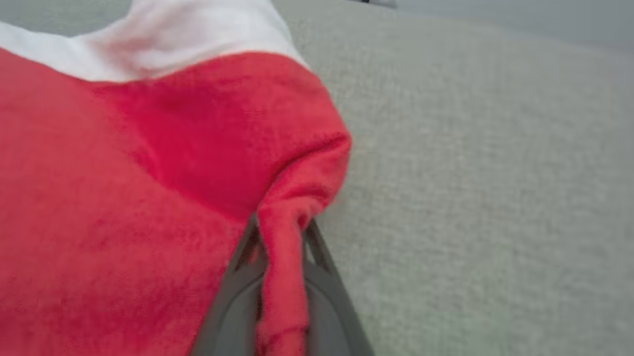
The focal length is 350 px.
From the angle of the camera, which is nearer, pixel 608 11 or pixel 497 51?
pixel 497 51

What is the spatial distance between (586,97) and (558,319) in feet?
0.41

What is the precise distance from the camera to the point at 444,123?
15.1cm

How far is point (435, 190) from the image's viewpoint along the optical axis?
12.7 centimetres

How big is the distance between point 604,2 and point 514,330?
49.2 cm

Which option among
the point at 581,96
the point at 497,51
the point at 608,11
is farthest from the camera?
the point at 608,11

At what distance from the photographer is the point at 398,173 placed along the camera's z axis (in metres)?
0.13

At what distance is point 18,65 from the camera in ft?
0.38

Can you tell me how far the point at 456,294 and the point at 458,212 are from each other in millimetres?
30

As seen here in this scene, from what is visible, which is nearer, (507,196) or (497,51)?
(507,196)

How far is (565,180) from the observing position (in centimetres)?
13.8

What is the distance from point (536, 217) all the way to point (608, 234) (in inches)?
1.00

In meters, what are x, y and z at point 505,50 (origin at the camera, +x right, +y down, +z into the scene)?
(0.103, -0.070, 0.202)

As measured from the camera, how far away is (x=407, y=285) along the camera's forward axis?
0.339 feet

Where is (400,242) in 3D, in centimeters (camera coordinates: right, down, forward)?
(2.6, 2.1, 11.2)

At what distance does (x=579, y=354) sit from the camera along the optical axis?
0.10 m

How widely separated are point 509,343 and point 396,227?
45mm

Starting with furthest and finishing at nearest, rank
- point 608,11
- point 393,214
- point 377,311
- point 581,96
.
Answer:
point 608,11 → point 581,96 → point 393,214 → point 377,311

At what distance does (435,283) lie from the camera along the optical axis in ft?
0.34

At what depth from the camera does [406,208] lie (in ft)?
0.40

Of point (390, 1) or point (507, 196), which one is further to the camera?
point (390, 1)

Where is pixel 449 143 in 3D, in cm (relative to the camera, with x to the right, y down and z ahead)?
(5.2, -1.4, 14.4)

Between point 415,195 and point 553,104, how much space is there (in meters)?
0.10
